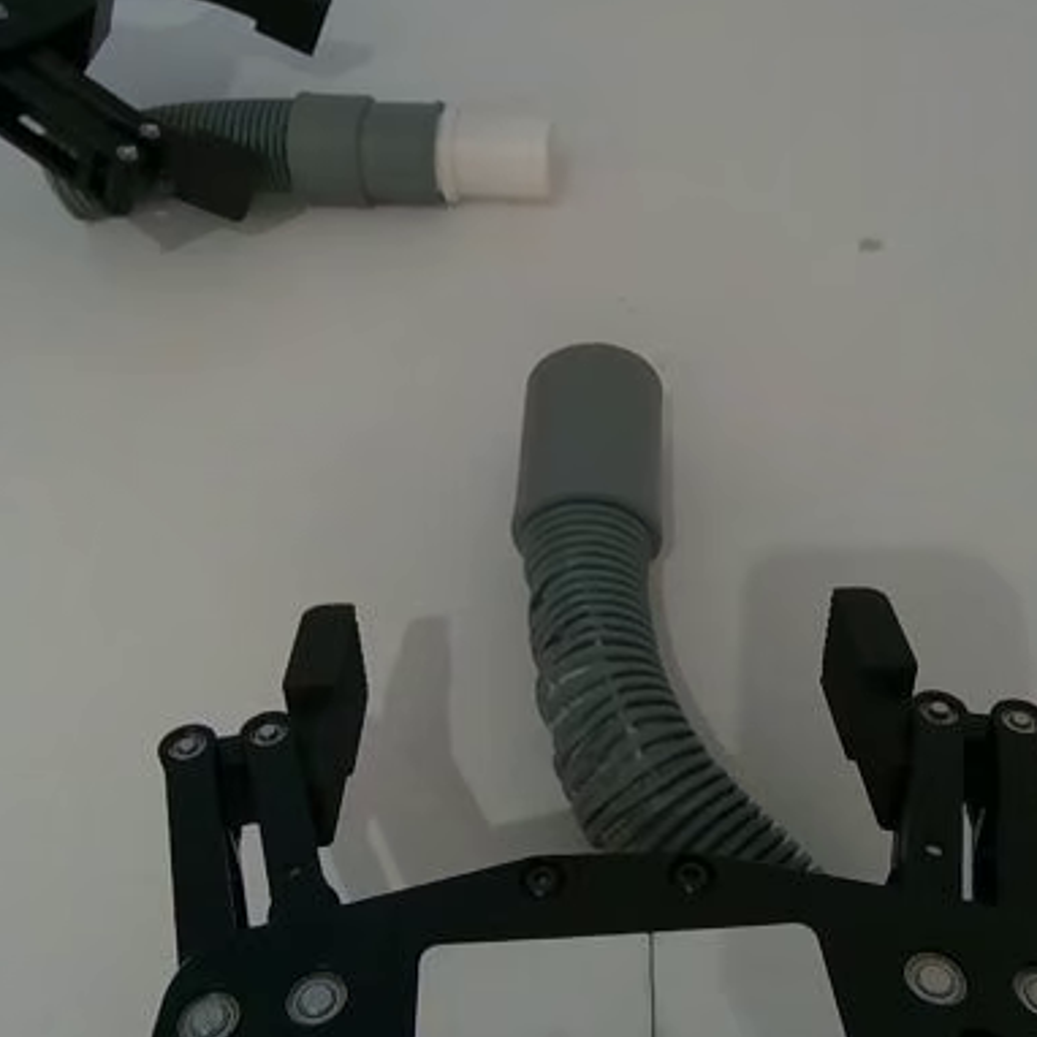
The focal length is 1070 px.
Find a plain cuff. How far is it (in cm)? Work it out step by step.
Location: (590, 432)
Edges: (523, 437), (661, 449)
Size in pixels = √((661 − 523)² + (449 − 437)²) = 139 px
True size ≈ 2.4 cm
Depth = focal length × true size ÷ size in pixels = 1070 × 2.4 ÷ 139 = 18.5 cm
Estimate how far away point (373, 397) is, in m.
0.233
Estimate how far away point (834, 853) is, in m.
0.167
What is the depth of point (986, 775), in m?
0.146
